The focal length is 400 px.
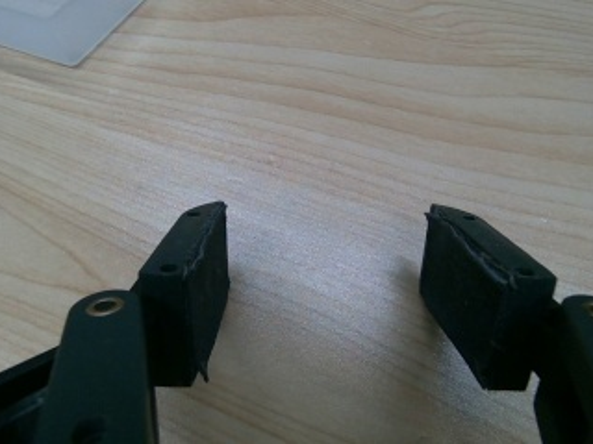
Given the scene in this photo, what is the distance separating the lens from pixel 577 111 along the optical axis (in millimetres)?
142

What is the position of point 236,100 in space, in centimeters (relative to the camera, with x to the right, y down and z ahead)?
(-2.1, -4.3, 14.2)

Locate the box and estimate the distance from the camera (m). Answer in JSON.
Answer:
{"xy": [52, 23], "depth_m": 0.162}

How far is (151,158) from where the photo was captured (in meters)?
0.130

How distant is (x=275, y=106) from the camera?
14.1 cm

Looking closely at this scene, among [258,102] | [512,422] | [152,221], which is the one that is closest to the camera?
[512,422]

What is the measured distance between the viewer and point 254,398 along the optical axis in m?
0.096

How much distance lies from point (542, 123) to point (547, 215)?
1.50 inches

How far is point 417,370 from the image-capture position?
0.099 meters

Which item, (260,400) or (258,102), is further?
(258,102)

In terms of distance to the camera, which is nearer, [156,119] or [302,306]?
[302,306]

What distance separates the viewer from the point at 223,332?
0.103 meters

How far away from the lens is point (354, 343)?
0.102 m

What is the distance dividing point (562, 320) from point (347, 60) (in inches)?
4.74

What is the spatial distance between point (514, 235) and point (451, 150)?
0.034m

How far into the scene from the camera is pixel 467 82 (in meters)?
0.148

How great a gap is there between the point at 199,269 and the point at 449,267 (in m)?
0.050

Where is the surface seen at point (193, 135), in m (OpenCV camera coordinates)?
(-0.034, -0.029, 0.134)
